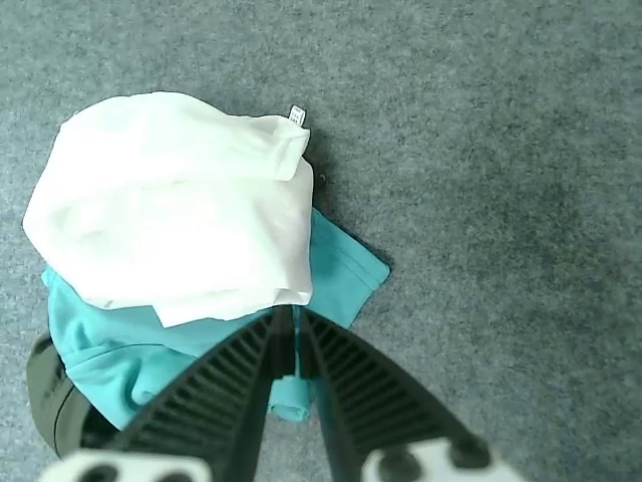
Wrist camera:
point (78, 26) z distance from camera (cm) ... 31
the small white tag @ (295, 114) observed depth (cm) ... 28
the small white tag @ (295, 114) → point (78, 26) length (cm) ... 16
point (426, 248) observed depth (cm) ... 28
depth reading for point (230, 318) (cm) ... 23
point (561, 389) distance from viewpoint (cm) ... 27
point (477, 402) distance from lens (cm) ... 27
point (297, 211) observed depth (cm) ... 23
